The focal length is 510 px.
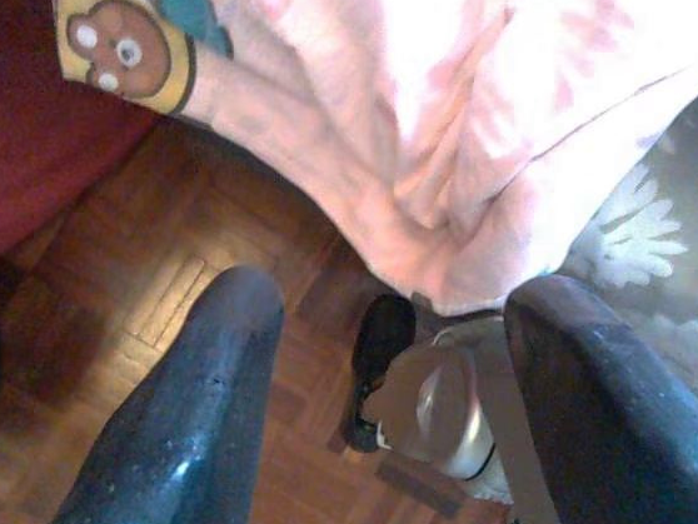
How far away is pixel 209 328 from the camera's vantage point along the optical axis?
75 millimetres

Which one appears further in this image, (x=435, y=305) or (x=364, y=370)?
(x=364, y=370)

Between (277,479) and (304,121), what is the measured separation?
0.517 meters

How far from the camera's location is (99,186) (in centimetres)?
63.1

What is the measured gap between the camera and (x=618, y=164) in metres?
0.197

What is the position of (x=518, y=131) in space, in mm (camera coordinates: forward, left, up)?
(211, -71, 54)

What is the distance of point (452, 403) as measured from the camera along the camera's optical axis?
27.0 cm

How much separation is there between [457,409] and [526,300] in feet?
0.615

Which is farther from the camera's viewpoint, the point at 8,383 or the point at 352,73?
the point at 8,383

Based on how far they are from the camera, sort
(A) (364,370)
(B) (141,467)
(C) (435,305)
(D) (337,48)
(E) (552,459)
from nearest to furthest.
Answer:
1. (B) (141,467)
2. (E) (552,459)
3. (D) (337,48)
4. (C) (435,305)
5. (A) (364,370)

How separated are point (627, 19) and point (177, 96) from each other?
9.03 inches

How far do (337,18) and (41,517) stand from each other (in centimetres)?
70.0

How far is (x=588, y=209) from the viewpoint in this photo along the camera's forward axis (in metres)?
0.204

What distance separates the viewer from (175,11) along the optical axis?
25.3 centimetres

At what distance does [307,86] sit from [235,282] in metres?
0.201

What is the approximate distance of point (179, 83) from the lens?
287 mm

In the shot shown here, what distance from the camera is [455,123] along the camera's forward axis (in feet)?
0.769

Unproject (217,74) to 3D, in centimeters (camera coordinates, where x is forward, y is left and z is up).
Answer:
(28.4, 7.3, 10.4)

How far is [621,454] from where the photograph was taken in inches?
2.43

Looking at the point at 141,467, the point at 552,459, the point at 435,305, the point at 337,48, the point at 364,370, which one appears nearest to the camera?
the point at 141,467

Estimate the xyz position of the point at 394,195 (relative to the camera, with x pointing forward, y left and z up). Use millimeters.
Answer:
(290, -26, 37)

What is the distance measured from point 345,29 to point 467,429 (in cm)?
20.6
